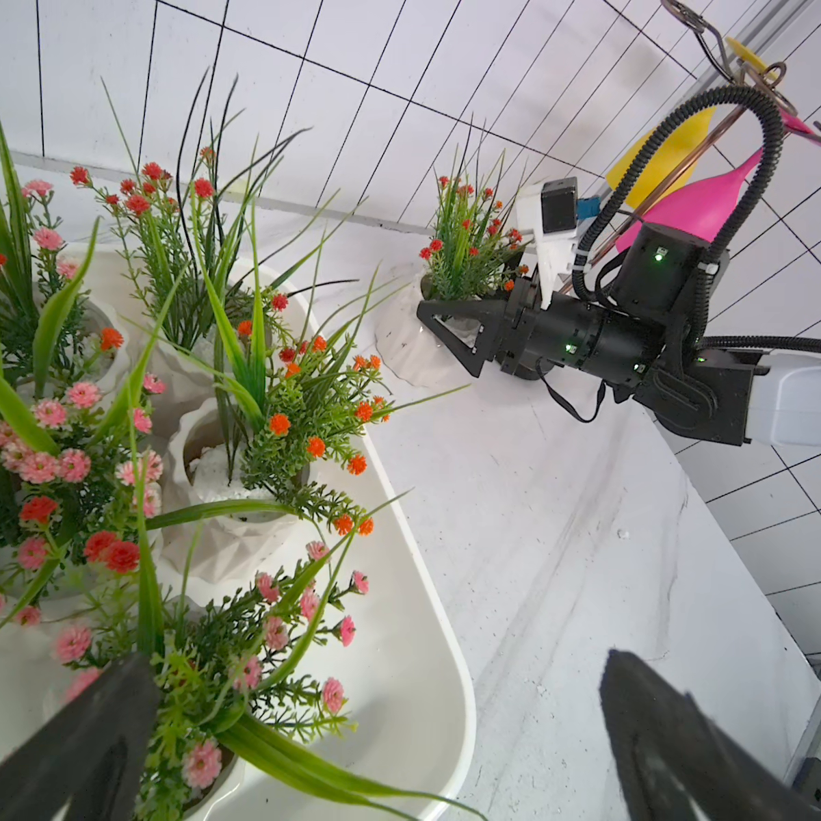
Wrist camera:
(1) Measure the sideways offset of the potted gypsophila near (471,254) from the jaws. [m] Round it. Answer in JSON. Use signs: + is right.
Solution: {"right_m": 0.09}
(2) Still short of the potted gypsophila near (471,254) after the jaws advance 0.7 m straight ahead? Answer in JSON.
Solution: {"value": false}
